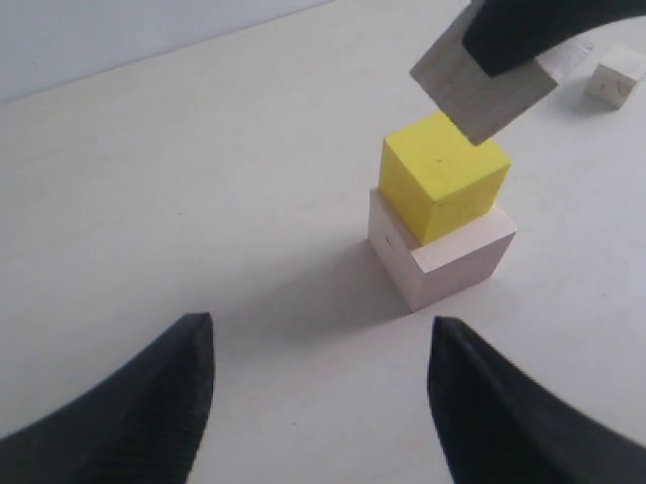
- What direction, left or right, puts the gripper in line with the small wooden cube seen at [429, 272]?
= right
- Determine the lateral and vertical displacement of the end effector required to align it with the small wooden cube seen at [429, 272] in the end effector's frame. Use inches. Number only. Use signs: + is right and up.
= 3.0, -3.4
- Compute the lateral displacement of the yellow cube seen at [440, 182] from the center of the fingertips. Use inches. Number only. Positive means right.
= 2.9
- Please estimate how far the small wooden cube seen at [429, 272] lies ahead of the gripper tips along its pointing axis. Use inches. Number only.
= 8.5
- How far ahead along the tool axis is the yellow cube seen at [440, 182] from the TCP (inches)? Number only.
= 8.0
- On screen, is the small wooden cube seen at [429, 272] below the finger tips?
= no
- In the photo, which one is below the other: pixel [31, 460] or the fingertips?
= pixel [31, 460]
